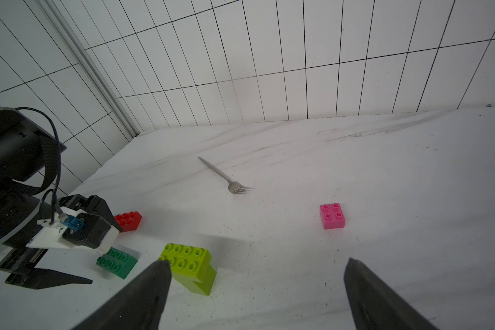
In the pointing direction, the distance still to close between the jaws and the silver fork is 283mm.
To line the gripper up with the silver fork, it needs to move 51mm left.
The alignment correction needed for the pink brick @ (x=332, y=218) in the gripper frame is 117mm right and 111mm down.
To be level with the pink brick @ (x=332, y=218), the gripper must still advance 163mm.
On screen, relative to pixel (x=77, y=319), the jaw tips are higher.
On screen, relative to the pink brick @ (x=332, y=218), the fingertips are lower.
